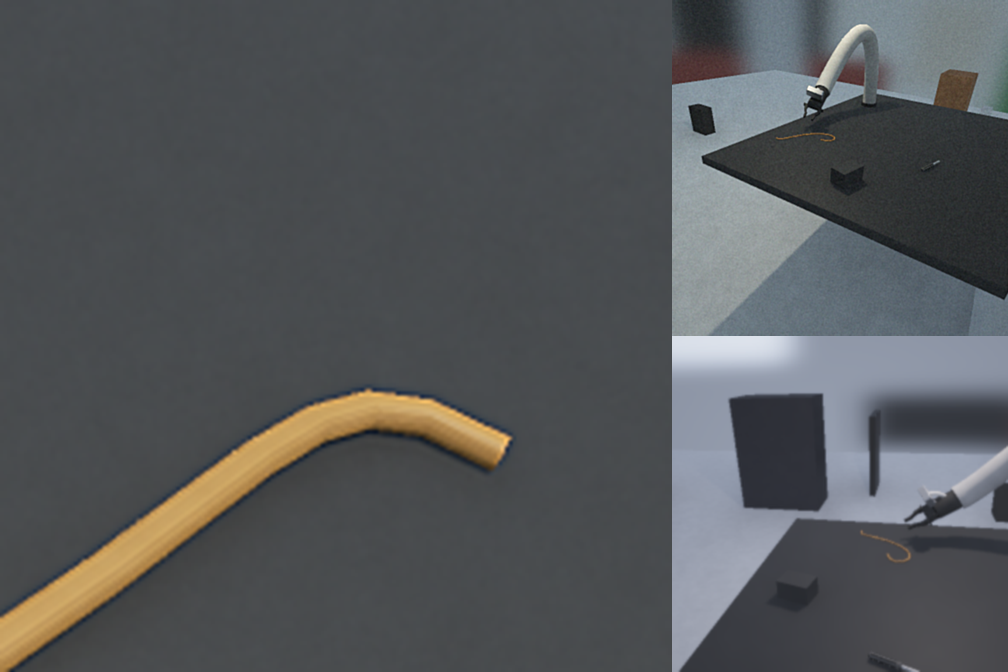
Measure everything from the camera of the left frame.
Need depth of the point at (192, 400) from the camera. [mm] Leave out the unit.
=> 226
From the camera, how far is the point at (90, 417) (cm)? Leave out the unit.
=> 21.7
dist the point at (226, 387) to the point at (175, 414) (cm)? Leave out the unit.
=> 1.0
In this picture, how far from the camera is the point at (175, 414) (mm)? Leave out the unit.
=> 223
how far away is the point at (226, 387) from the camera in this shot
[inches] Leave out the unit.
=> 9.1
